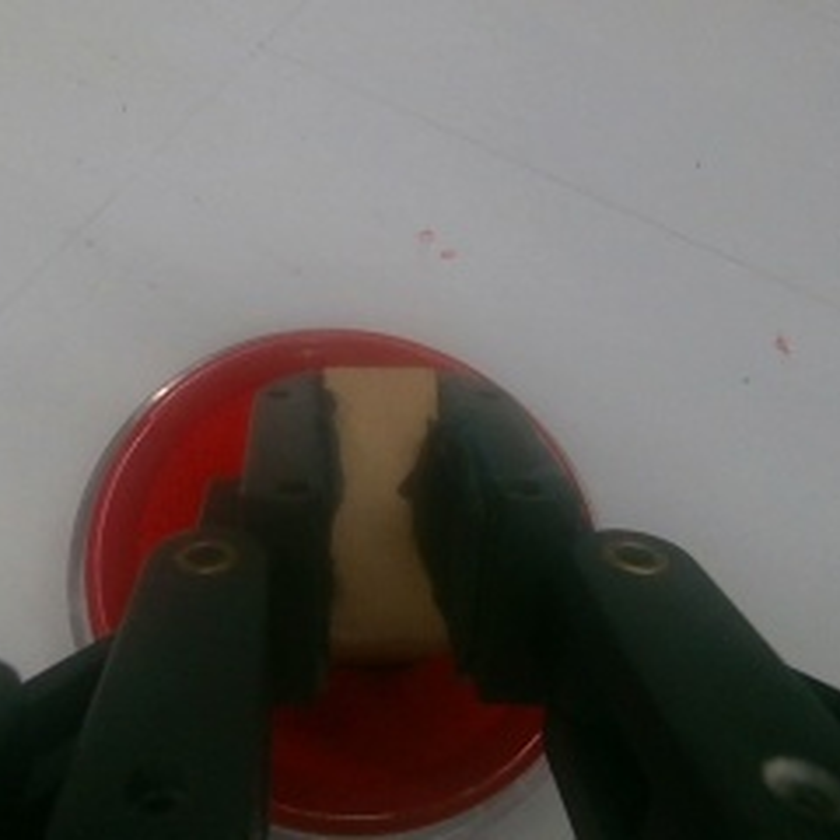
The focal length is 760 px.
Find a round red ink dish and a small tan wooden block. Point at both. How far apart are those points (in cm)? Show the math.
Round red ink dish: pixel (400, 757), depth ≈ 9.8 cm
Small tan wooden block: pixel (383, 610), depth ≈ 8.7 cm
Offset across the image ≈ 2.2 cm
Depth offset = 9.8 − 8.7 = 1.1 cm
Total distance = √(offset across the image² + depth offset²) = √(2.2² + 1.1²) = 2.5 cm
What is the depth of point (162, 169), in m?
0.164
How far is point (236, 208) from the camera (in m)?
0.160
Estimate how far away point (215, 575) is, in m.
0.069
